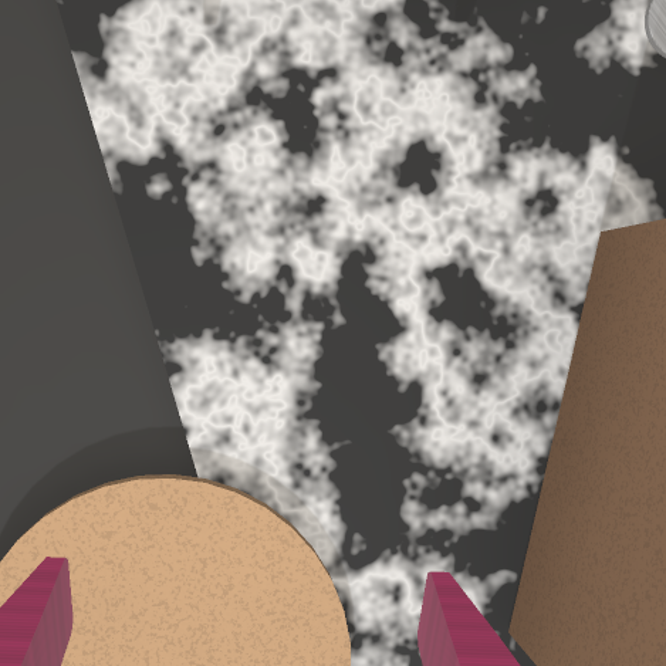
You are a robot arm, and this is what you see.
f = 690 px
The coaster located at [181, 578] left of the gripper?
yep
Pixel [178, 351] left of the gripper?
yep
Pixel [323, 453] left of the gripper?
nope
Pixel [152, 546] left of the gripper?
yep
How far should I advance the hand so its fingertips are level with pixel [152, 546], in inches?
2.0 in along the approach axis.
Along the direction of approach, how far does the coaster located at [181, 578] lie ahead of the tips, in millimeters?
Looks like 49 mm.
